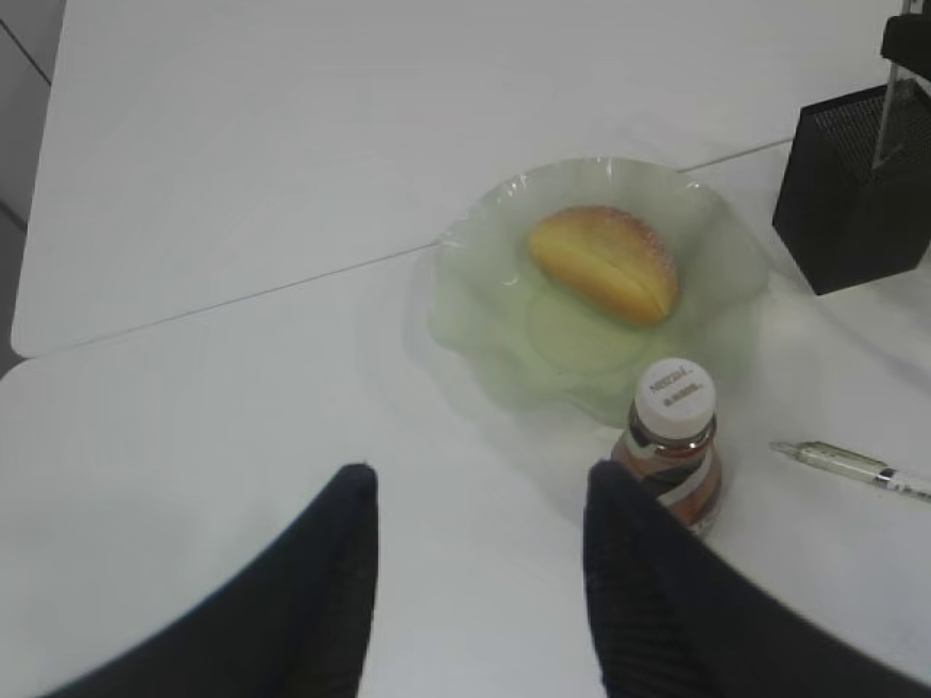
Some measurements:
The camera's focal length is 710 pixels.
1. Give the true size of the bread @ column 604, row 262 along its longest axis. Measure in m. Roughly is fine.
0.11 m
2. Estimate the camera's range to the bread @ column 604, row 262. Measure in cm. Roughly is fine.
47 cm
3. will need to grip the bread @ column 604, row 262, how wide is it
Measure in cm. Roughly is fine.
6 cm
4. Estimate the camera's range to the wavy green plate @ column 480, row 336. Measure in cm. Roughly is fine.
49 cm
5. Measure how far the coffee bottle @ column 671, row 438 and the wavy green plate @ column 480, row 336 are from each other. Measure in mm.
208 mm
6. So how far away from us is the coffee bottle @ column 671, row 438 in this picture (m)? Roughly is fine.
0.30 m
